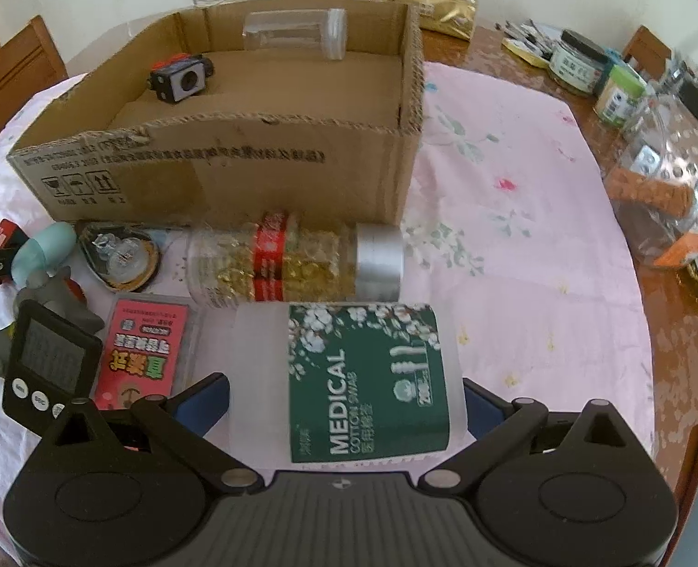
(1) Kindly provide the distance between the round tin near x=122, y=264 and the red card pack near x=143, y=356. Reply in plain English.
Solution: Straight line: 2.3 inches.
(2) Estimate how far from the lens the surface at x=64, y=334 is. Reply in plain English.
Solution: I'd estimate 4.7 inches.
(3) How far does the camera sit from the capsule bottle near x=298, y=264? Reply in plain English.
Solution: 5.3 inches from the camera.
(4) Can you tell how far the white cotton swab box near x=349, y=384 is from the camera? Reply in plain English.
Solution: The white cotton swab box near x=349, y=384 sits about 4.4 inches away.
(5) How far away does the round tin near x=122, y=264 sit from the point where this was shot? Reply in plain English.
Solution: Maybe 6.4 inches.
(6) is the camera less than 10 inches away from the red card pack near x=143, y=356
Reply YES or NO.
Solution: YES
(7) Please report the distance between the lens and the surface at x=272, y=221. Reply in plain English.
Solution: Roughly 5.5 inches.
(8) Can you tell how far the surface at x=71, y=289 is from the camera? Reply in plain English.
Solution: Approximately 5.7 inches.
